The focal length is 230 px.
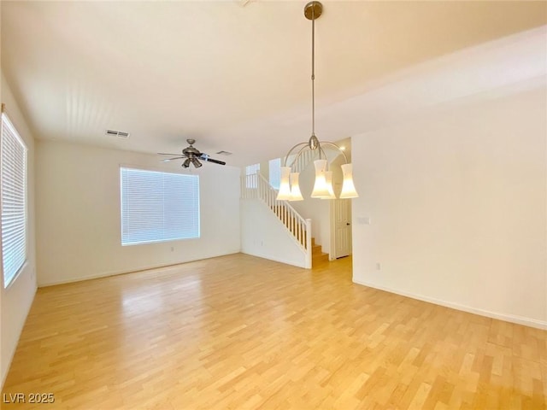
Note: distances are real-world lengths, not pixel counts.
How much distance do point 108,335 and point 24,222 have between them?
84.4 inches

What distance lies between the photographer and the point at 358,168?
4359 millimetres

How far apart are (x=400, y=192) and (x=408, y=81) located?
184 cm

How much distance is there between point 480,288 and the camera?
3.14m

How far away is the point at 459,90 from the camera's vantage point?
9.00 feet

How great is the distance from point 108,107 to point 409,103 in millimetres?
3941

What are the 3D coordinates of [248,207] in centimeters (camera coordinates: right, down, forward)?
(-78, 9, 722)

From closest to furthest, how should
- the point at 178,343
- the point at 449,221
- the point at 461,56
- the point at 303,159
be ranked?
the point at 461,56
the point at 178,343
the point at 449,221
the point at 303,159

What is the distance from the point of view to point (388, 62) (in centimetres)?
218

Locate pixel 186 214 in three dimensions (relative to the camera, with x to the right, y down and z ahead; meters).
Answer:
(-2.34, 0.26, 6.27)

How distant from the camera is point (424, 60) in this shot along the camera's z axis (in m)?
2.16

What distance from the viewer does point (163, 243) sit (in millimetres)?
5820

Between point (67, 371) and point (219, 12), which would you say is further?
point (67, 371)

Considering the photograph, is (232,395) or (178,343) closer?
(232,395)

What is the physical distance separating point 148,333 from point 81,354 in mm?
616

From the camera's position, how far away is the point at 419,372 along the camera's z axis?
209cm

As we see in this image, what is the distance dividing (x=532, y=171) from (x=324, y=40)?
117 inches

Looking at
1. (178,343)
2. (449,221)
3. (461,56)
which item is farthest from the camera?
(449,221)

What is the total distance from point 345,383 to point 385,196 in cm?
296

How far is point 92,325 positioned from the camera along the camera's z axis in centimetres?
298

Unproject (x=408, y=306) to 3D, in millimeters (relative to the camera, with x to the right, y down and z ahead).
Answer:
(1994, 1500, 3447)

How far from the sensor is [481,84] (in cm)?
263

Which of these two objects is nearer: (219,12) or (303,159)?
(219,12)
